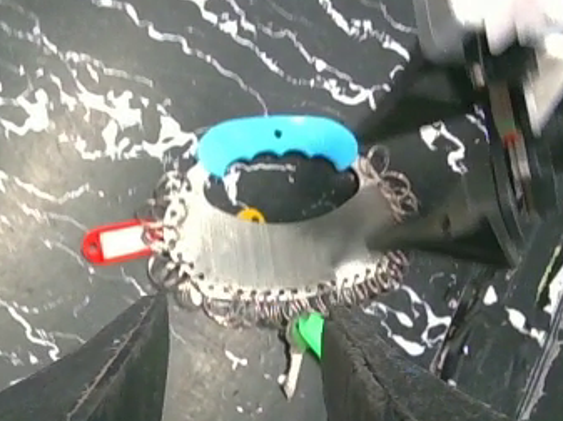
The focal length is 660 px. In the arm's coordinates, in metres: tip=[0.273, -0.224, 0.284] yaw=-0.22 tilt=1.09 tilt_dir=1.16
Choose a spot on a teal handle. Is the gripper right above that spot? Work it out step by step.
Teal handle: at (229, 142)
Going straight down, the gripper lands at: (96, 336)
Gap right in the picture ≈ 0.080 m
Gap up in the picture ≈ 0.125 m
Picture right, in the arm's axes = (cos(yaw), sin(yaw)) = (cos(-0.22), sin(-0.22)) = (0.976, -0.218)
Picture up, in the arm's axes = (-sin(yaw), cos(yaw)) = (0.218, 0.976)
Move = gap right × picture right + gap up × picture up = 0.080 × (0.976, -0.218) + 0.125 × (0.218, 0.976) = (0.105, 0.105) m
Target = tip + move = (0.273, -0.224) + (0.105, 0.105) = (0.378, -0.119) m
Distance to move = √(0.105² + 0.105²) = 0.148 m
Lined up (within 0.02 m)? 0.148 ≥ 0.02, so no
